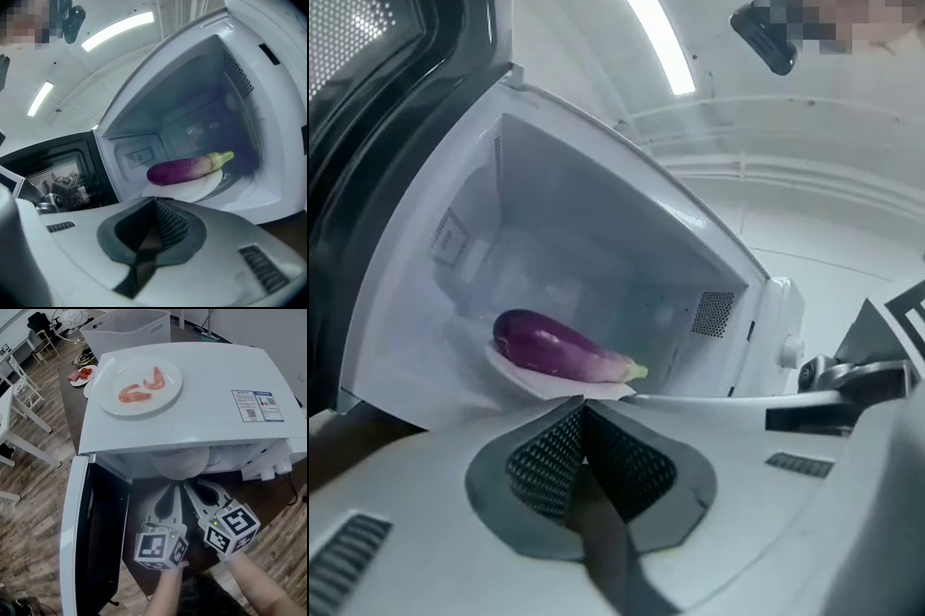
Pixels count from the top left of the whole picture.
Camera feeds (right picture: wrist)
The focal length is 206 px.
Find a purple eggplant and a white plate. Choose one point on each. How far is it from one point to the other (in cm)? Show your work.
Purple eggplant: at (557, 344), depth ≈ 15.2 cm
White plate: at (563, 384), depth ≈ 15.1 cm
Offset in the image plane ≈ 3.2 cm
Depth offset = 15.2 - 15.1 = 0.1 cm
Total distance = sqrt(offset in the image plane^2 + depth offset^2) = sqrt(3.2^2 + 0.1^2) = 3.2 cm
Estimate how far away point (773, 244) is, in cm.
165.4
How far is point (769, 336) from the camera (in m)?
0.190
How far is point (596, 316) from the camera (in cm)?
40.9
